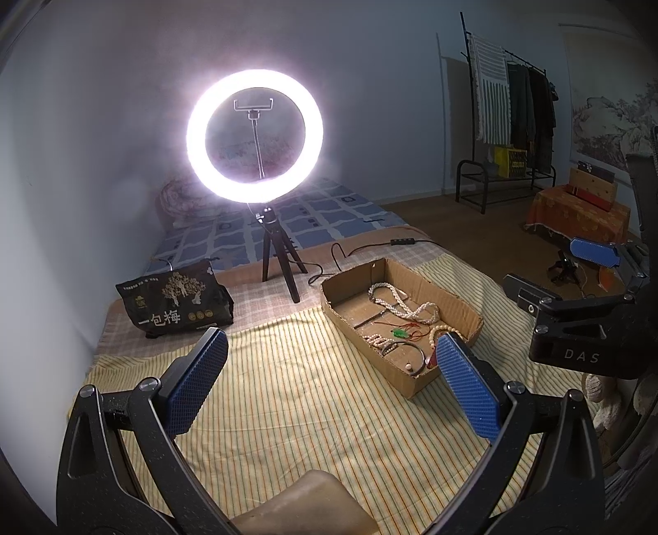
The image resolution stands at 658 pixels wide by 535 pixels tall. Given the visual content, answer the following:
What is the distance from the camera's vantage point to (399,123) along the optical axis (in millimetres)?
1773

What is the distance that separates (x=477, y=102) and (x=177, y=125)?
215.3cm

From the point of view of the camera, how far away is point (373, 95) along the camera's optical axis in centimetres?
161.0

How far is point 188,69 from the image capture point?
1.07 metres

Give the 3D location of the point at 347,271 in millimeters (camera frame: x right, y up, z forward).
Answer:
(36, -23, 502)

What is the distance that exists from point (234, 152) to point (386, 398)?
0.48 metres

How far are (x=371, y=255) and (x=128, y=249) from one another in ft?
2.79

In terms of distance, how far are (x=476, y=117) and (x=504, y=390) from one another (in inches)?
85.77

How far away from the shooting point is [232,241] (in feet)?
2.92

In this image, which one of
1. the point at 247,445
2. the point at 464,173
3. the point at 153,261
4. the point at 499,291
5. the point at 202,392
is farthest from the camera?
the point at 464,173

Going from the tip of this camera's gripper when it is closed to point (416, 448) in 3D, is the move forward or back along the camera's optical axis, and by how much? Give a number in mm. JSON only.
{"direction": "forward", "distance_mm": 111}

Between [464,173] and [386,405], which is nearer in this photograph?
[386,405]

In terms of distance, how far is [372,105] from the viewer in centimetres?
165.2

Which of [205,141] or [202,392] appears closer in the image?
[202,392]

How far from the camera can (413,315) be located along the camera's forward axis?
0.43 metres

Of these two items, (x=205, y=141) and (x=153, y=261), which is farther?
(x=153, y=261)

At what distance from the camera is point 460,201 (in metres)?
2.00

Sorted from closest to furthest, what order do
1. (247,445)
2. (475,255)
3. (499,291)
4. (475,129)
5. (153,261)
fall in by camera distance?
1. (247,445)
2. (499,291)
3. (153,261)
4. (475,255)
5. (475,129)

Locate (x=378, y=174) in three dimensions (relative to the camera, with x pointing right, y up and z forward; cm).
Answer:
(39.2, 68.5, 193.3)

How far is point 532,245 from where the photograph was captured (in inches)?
49.42

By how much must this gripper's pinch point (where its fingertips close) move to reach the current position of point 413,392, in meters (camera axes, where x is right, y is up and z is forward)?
(0.113, -0.144, 0.164)

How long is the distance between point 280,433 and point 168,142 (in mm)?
1656

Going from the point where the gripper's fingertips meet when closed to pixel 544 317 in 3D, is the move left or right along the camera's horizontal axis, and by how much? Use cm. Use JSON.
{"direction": "right", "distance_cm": 12.3}

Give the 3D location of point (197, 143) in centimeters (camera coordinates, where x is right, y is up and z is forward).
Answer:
(-23.3, 20.5, 37.0)

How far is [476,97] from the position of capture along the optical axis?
1.44 metres

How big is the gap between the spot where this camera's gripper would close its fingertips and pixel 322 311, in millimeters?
374

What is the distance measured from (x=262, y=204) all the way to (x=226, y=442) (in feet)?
1.42
